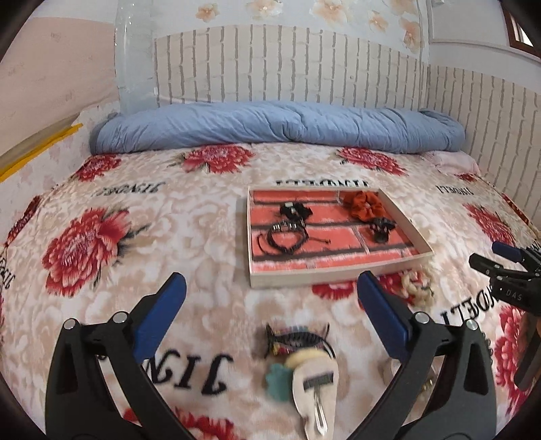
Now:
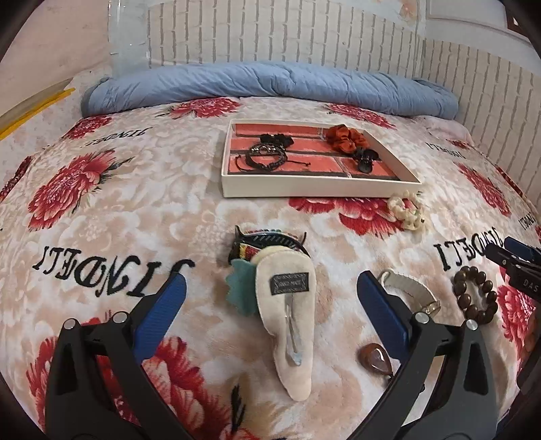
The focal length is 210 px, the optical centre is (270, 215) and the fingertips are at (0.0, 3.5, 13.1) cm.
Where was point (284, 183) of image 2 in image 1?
[308, 276]
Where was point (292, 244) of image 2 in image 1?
[318, 341]
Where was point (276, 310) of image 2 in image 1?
[308, 401]
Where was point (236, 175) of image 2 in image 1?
[262, 266]
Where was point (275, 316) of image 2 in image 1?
[306, 405]
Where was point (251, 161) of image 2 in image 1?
[273, 243]
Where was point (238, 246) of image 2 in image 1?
[272, 345]
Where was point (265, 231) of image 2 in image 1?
[294, 329]
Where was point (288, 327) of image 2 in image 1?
[316, 409]
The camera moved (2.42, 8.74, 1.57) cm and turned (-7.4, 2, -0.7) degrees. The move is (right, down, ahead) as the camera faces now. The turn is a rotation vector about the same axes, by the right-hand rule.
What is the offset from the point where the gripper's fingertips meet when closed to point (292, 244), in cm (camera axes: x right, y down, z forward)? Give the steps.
In image 1: (318, 341)
Lens distortion: too large to triangulate
Depth: about 20.7 cm
Right of the camera = (x - centre x) * depth / focal length = (292 - 270) * 20.7 / 210 = 2.2 cm
Down from the camera = (y - centre y) * depth / focal length = (244 - 215) * 20.7 / 210 = 2.9 cm
Offset = (right, down, depth) - fingertips = (2.2, 2.9, 20.7) - (0.0, 3.5, 13.1) = (2.2, -0.6, 7.6) cm
Is that point where the fingertips would close? no
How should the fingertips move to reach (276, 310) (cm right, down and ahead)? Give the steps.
In image 1: (308, 401)
Lens distortion: too large to triangulate
Depth: about 14.9 cm
Right of the camera: about 0.5 cm
Down from the camera: about 7.3 cm
Offset = (right, down, depth) - fingertips = (0.5, 7.3, 14.9) - (0.0, 3.5, 13.1) = (0.5, 3.8, 1.8) cm
Is that point where the fingertips would close? no
